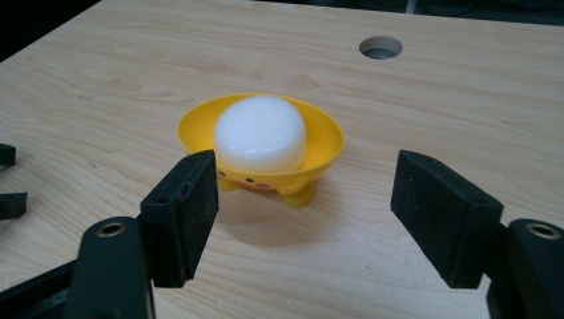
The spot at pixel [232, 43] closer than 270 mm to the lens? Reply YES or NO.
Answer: NO
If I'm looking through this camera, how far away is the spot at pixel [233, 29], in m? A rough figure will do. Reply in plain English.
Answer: The depth of the spot at pixel [233, 29] is 0.42 m.
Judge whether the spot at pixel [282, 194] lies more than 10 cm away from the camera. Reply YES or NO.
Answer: YES
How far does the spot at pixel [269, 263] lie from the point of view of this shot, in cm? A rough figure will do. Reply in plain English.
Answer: Relative to the camera, the spot at pixel [269, 263] sits at a depth of 20 cm.
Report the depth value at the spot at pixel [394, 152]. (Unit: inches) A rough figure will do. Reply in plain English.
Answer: From the viewpoint of this photo, the spot at pixel [394, 152] is 10 in away.
